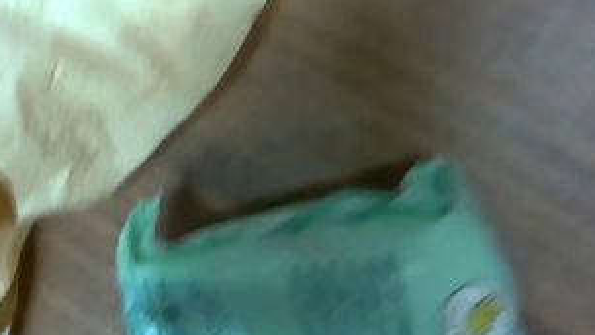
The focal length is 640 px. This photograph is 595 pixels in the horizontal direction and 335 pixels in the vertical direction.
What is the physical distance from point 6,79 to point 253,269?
0.05m

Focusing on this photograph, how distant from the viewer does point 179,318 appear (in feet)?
0.37

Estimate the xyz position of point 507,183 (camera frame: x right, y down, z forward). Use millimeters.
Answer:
(39, 3, 133)

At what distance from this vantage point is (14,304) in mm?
143

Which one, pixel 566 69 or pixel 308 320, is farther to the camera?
pixel 566 69

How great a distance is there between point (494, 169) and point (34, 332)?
113 millimetres

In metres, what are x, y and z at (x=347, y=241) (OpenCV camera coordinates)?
(0.007, 0.012, 0.107)

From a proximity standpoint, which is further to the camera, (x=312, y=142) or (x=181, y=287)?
(x=312, y=142)

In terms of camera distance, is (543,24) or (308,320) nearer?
(308,320)

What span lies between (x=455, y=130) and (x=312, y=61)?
31 mm

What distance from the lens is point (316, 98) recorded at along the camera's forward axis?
0.14 meters

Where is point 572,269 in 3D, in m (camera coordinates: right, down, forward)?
(0.051, 0.020, 0.134)

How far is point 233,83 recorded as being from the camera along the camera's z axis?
0.454 ft

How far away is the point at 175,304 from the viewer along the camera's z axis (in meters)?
0.11

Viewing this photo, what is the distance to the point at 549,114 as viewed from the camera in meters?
0.13

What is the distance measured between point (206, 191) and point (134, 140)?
23 mm

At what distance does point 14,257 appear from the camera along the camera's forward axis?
0.14 m

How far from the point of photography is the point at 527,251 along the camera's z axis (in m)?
0.13

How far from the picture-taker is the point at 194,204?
14.2 cm

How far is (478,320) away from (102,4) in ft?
0.26

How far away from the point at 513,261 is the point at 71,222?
3.80 inches
